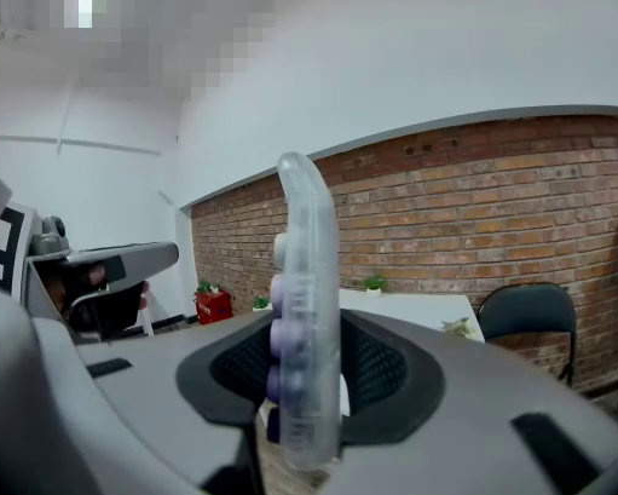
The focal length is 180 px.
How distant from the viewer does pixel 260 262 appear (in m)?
1.279

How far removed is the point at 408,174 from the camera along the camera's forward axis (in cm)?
66.6

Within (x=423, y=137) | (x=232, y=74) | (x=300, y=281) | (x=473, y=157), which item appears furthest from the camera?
(x=232, y=74)

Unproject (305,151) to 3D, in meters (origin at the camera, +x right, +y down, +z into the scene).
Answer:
(-0.018, -0.442, 0.771)

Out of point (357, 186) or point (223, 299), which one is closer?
point (357, 186)

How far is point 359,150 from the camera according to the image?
30.01 inches

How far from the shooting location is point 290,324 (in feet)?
0.295

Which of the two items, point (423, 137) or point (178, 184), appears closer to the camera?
point (423, 137)

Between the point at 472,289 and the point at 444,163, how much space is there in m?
0.517

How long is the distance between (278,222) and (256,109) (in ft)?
2.396

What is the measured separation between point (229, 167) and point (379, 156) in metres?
0.984

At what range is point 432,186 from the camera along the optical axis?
0.620m

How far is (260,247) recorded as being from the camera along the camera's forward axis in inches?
49.46

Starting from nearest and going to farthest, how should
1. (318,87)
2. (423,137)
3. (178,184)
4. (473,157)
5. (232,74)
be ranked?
(473,157) < (423,137) < (318,87) < (232,74) < (178,184)

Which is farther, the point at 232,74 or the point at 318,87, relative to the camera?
the point at 232,74

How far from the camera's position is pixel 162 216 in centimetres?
180.1

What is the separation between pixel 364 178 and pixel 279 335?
32.32 inches

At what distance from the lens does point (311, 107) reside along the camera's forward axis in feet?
2.321

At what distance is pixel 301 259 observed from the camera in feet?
0.309

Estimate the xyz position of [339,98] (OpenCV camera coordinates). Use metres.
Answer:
(0.132, -0.639, 0.626)

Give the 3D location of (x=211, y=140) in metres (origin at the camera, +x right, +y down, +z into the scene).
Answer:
(-0.834, -0.869, 1.262)

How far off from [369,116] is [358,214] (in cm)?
42.9

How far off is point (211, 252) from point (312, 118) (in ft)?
5.153
